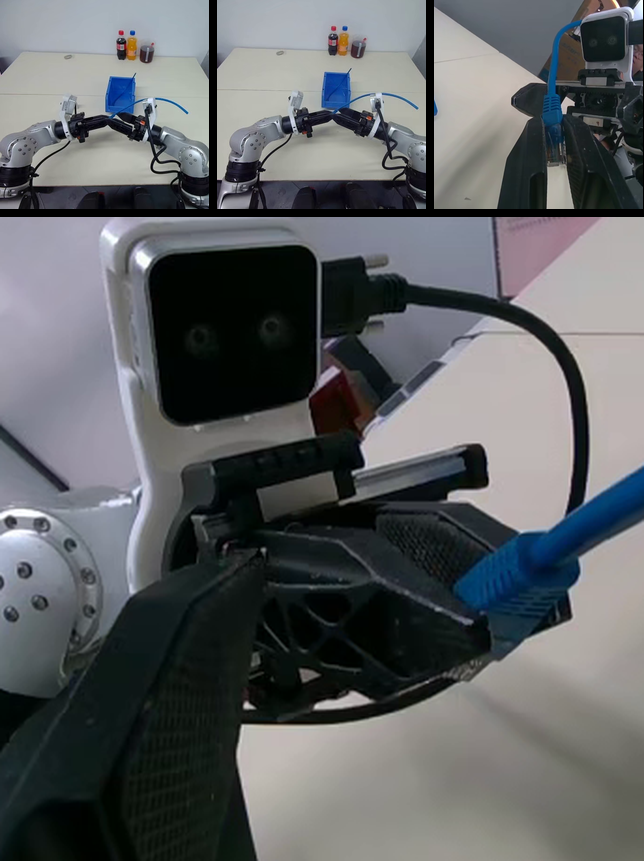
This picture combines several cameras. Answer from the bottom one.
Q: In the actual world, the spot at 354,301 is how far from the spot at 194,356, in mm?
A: Approx. 48 mm.
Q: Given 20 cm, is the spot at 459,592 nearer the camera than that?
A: Yes.
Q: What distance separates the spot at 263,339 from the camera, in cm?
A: Approx. 17.1 cm.
